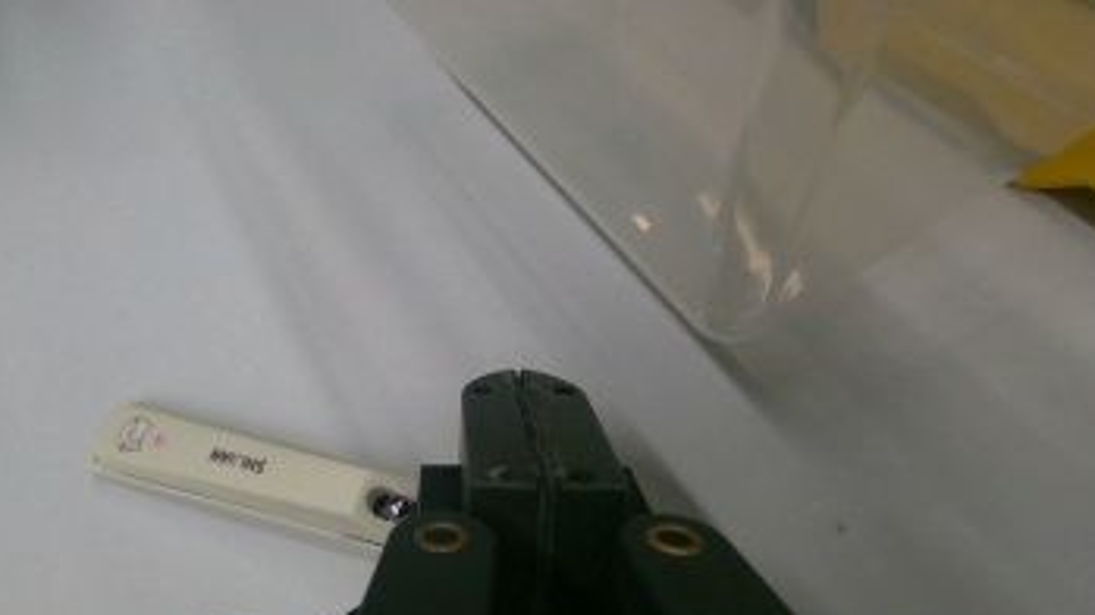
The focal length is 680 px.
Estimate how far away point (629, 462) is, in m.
0.115
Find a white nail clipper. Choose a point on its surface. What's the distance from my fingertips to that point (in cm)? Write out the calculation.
Where the fingertips would meet: pixel (501, 416), depth ≈ 11.2 cm
White nail clipper: pixel (214, 465), depth ≈ 11.8 cm
Ahead = object depth − fingertip depth = 11.8 − 11.2 = 0.6 cm
Right of the fingertips ≈ -4.9 cm
Down from the fingertips ≈ 0.9 cm
Distance = √(ahead² + right² + down²) = √(0.6² + (-4.9)² + 0.9²) = 5.0 cm
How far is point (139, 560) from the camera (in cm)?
12.2
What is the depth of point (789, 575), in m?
0.103
